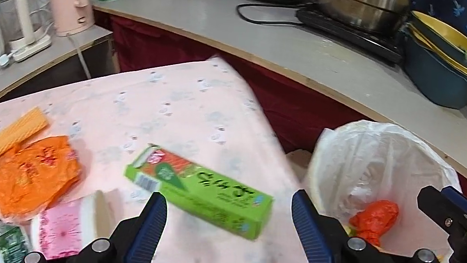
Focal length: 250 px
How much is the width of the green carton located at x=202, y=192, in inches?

The green carton located at x=202, y=192 has a width of 2.0 in.

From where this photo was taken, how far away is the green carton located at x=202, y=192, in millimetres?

Measured from the camera, the green carton located at x=202, y=192 is 249 mm away.

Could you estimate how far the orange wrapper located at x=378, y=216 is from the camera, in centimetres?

The distance between the lens and the orange wrapper located at x=378, y=216 is 35.2 cm.

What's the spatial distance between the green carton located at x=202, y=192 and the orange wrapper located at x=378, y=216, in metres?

The 3D distance between the green carton located at x=202, y=192 and the orange wrapper located at x=378, y=216 comes to 0.308 m.

